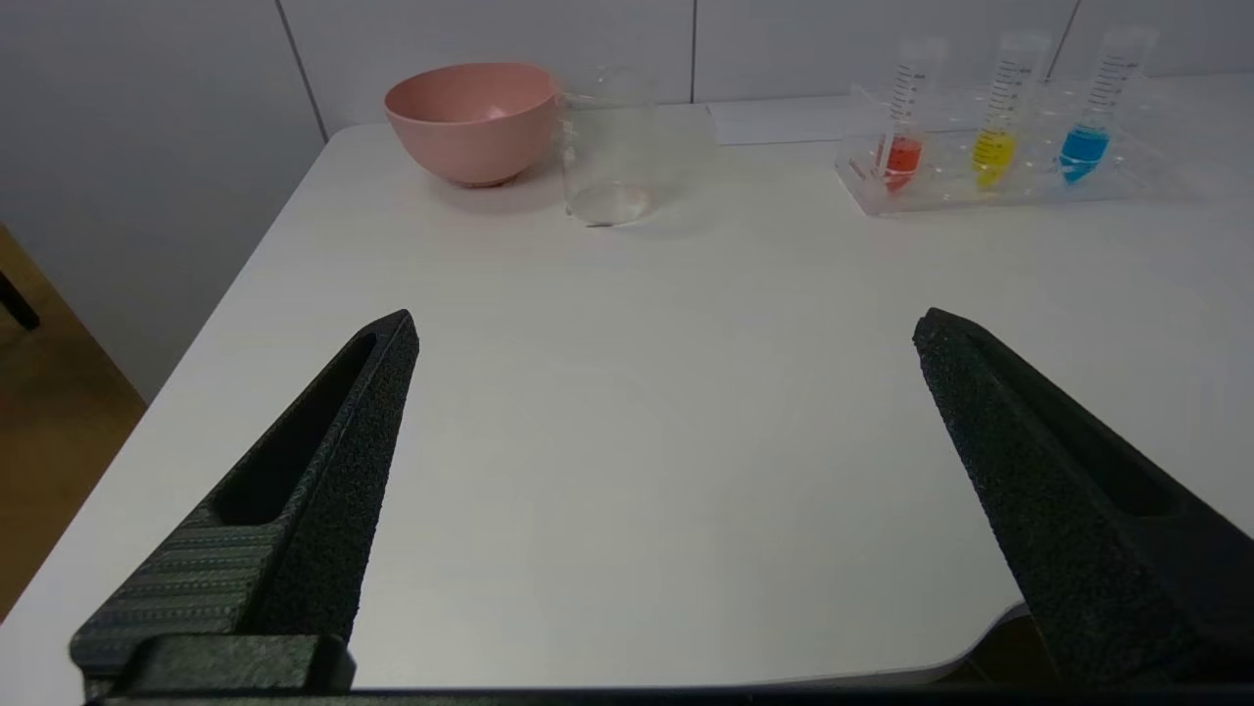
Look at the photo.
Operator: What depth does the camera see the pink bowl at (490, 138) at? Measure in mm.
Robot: 494 millimetres
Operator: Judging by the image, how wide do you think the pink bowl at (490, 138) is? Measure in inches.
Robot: 5.1 inches
